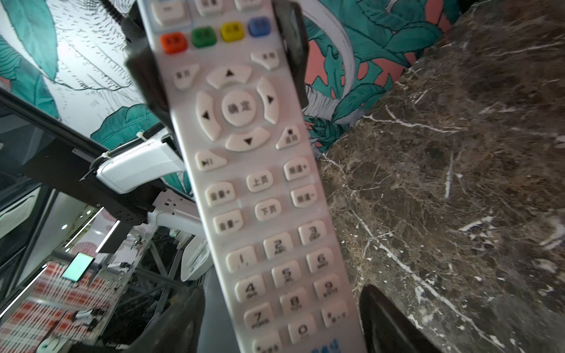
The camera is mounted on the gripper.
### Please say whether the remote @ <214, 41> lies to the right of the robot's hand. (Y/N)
N

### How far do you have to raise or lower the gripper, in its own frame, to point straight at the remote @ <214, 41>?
Shift 98 millimetres up.

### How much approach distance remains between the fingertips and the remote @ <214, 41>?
It's 24 millimetres.

